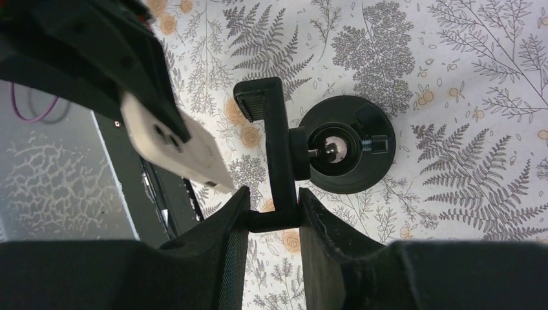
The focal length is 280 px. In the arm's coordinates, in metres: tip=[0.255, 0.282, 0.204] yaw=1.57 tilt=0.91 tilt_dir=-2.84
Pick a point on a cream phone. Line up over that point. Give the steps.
Cream phone: at (190, 158)
Going straight down, the gripper lands at: (335, 169)
Gap right in the image ≈ -0.085 m
Gap up in the image ≈ 0.017 m
Image right, in the arm's axes = (cos(yaw), sin(yaw)) = (cos(1.57), sin(1.57)) = (0.001, 1.000)
Image up, in the arm's axes = (-sin(yaw), cos(yaw)) = (-1.000, 0.001)
Move = gap right * image right + gap up * image up = -0.085 * (0.001, 1.000) + 0.017 * (-1.000, 0.001) = (-0.017, -0.085) m
New position = tip + move = (0.255, 0.282) + (-0.017, -0.085) = (0.238, 0.197) m
Length of the move = sqrt((-0.017)^2 + (-0.085)^2) = 0.087 m
Lined up before the move (within 0.02 m)? 0.087 >= 0.02, so no
